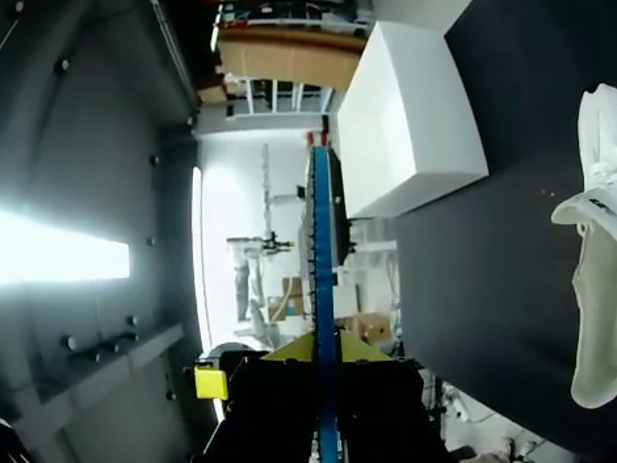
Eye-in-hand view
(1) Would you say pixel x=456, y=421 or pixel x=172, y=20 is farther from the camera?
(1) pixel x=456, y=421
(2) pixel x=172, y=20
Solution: 2
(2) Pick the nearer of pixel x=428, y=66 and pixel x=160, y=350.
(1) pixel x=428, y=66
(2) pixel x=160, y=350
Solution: 1
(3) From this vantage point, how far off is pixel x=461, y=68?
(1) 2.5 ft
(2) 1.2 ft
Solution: 2
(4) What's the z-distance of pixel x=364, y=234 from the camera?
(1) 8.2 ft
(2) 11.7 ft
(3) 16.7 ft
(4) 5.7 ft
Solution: 1
